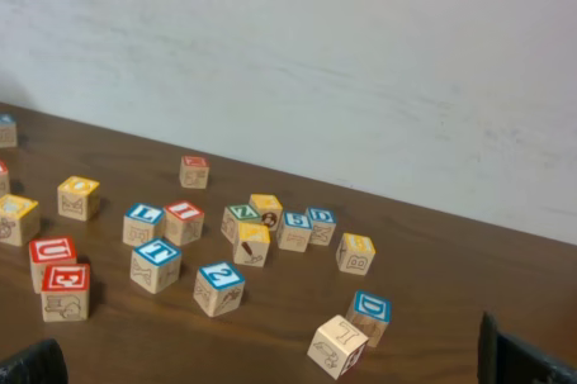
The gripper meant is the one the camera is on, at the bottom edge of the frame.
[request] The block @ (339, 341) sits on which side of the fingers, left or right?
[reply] right
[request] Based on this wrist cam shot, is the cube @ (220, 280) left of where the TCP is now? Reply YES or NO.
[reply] YES
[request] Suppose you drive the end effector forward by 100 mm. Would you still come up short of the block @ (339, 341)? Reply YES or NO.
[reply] YES
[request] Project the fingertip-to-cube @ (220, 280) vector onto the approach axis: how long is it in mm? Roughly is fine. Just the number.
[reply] 212
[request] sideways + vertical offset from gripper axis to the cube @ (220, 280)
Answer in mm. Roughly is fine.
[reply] left 41, down 107
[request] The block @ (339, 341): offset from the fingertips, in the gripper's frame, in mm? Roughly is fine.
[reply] right 51, down 135, forward 172
